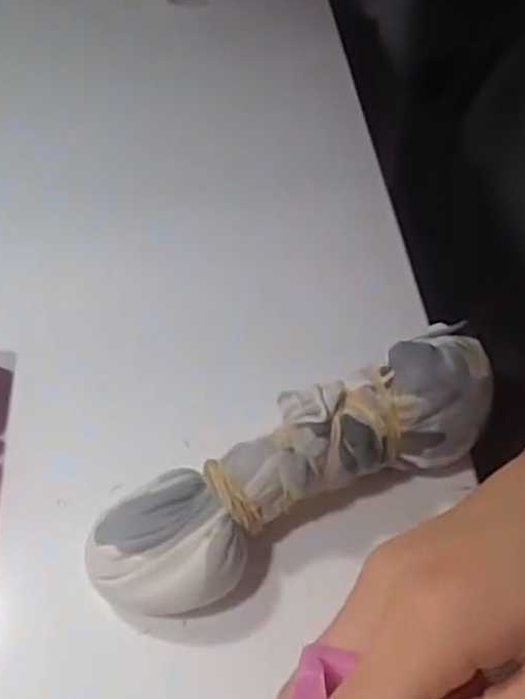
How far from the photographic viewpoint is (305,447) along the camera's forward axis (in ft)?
0.828

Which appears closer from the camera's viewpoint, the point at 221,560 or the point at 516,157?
the point at 221,560

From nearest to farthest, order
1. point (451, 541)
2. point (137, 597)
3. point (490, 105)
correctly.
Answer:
1. point (451, 541)
2. point (137, 597)
3. point (490, 105)

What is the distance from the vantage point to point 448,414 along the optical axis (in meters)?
0.261

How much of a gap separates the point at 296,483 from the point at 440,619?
87mm

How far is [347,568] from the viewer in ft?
0.866

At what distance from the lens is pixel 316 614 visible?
25.1cm

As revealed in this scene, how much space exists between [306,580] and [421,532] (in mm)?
80

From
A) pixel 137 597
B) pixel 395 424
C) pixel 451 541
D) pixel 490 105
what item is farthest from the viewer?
pixel 490 105

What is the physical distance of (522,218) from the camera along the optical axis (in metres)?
1.043

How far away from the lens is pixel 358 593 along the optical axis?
0.194m

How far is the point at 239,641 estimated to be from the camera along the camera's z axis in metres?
0.246

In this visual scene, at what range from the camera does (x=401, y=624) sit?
16.9 cm

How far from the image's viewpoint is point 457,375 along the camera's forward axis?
26.3 cm

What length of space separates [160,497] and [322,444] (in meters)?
0.058

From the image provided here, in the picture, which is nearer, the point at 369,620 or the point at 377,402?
the point at 369,620

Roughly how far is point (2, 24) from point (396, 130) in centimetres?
46.7

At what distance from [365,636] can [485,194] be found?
35.73 inches

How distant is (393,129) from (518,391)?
0.359m

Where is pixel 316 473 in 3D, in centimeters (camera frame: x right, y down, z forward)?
(1.8, 4.2, 25.2)

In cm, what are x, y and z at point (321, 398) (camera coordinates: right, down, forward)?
(2.1, 1.8, 26.4)

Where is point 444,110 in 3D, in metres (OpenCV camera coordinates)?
(0.219, -0.288, 0.888)
